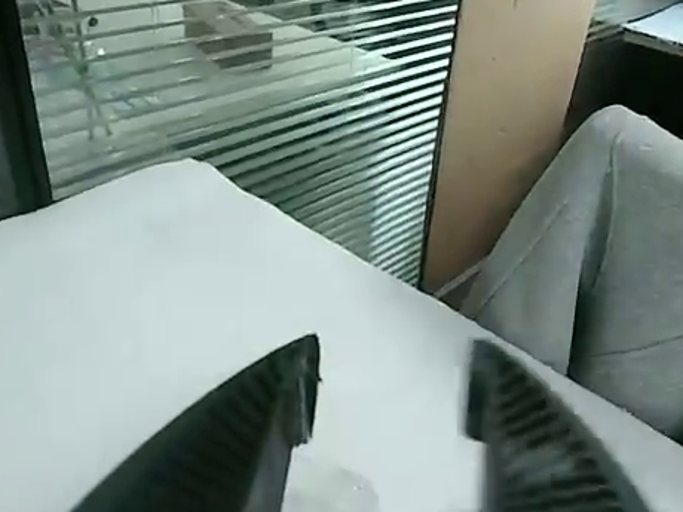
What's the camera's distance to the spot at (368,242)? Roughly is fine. Somewhere near 117 centimetres.
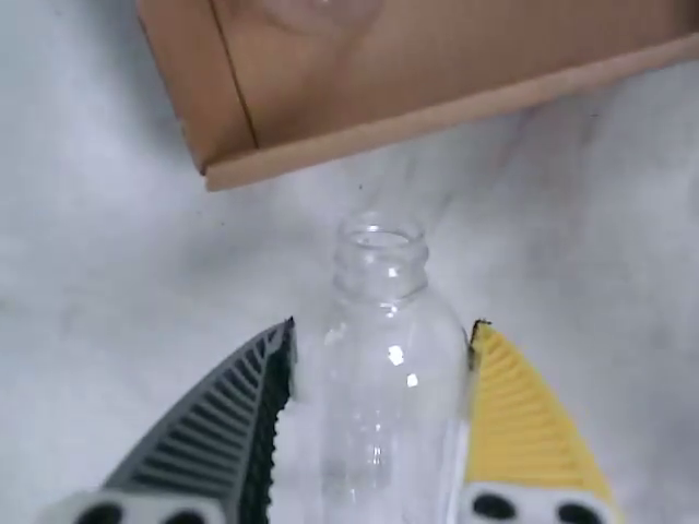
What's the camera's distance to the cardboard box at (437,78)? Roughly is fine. Somewhere near 14 centimetres.
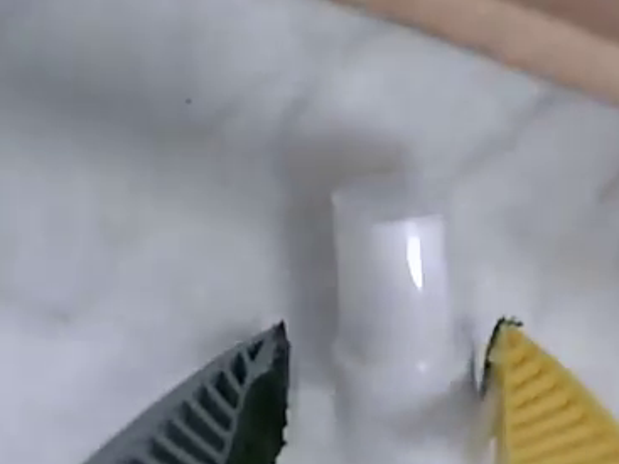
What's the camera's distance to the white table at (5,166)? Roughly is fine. Somewhere near 12 centimetres.
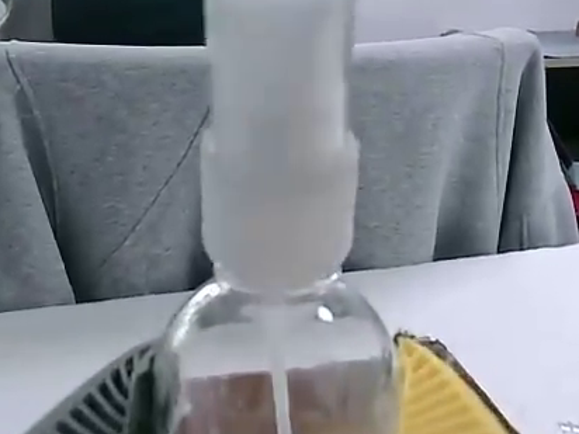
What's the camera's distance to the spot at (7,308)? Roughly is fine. Somewhere near 48 centimetres.
